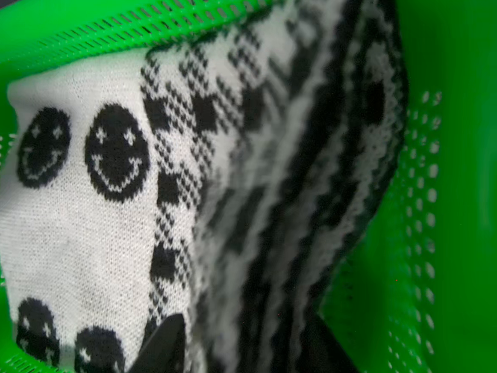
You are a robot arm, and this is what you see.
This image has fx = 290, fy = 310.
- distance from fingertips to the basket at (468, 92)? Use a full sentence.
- Right now, the basket at (468, 92) is 3.7 in from the gripper tips.
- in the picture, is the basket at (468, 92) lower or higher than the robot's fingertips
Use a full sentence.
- In the picture, the basket at (468, 92) appears higher than the robot's fingertips.
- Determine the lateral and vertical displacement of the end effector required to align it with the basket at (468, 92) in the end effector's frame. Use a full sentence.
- It's 2.4 in to the right and 2.7 in up in the gripper's frame.
